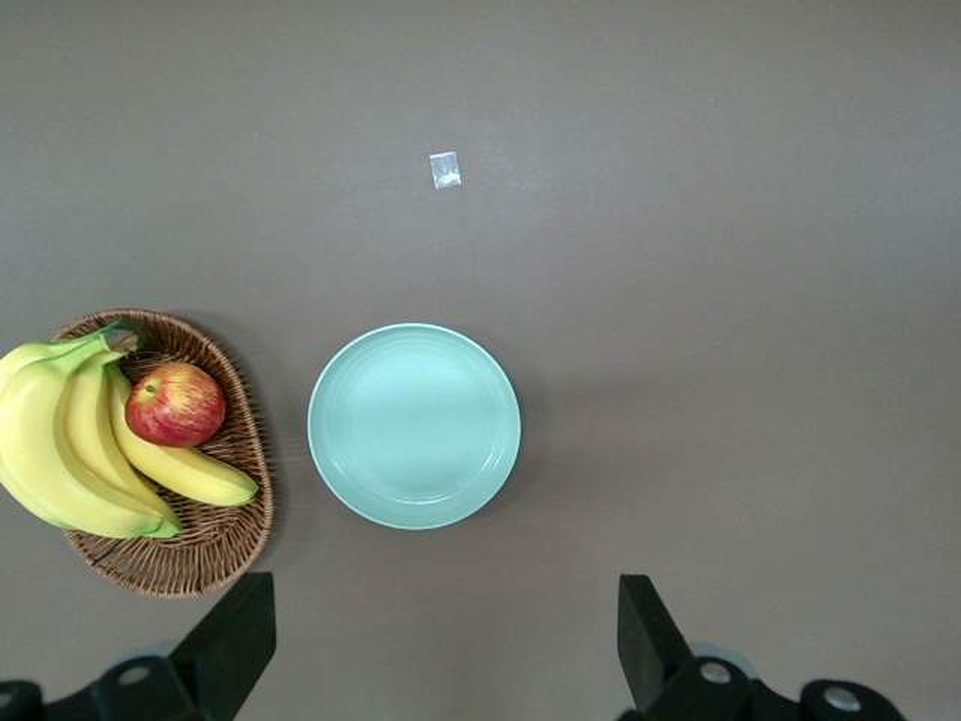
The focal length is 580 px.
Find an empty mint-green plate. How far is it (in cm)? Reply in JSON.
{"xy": [413, 427], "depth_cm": 56.4}
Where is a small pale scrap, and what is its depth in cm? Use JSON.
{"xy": [445, 170], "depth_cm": 53.1}
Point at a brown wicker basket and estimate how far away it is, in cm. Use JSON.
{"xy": [225, 526], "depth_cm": 57.5}
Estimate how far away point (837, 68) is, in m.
0.517
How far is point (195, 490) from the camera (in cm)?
52.4
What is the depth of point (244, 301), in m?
0.549
